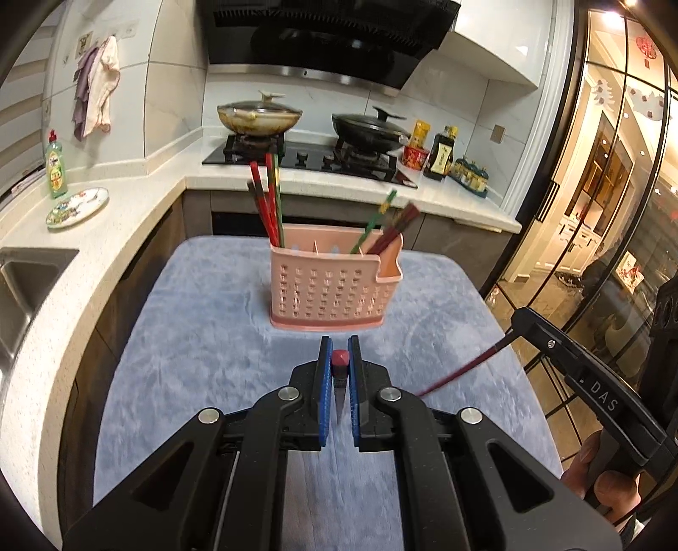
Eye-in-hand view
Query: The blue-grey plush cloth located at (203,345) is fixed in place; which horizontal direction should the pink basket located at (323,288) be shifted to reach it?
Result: left
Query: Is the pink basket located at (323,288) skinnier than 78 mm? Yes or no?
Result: no
